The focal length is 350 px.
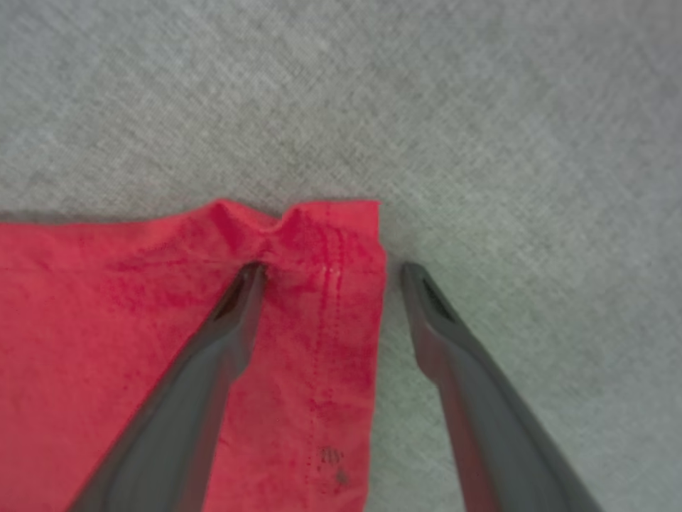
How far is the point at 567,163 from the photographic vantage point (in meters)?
0.078

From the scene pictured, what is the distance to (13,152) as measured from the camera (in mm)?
69

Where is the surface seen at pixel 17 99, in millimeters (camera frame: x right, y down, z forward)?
(-67, -32, 66)

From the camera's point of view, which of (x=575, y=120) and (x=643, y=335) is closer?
(x=575, y=120)

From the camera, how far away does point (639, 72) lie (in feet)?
0.244

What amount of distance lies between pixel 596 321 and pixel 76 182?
132 millimetres

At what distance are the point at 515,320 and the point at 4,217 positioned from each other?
121 millimetres

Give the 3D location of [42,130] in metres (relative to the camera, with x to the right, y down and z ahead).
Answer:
(-0.063, -0.027, 0.069)

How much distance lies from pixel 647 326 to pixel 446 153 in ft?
0.268

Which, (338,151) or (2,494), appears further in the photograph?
(2,494)

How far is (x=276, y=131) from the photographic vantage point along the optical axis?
0.221 feet

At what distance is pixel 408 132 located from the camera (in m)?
0.070

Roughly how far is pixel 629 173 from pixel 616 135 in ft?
0.034

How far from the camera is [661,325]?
0.101 metres

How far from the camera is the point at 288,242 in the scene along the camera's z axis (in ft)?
0.256

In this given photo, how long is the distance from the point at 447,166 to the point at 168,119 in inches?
2.26

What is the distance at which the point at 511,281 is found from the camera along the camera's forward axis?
3.40 inches

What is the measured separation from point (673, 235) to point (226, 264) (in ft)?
0.370

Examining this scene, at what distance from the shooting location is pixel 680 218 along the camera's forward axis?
0.089 metres

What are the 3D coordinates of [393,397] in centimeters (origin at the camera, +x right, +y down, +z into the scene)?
(1.4, 3.9, 9.7)

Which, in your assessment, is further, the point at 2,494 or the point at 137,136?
the point at 2,494
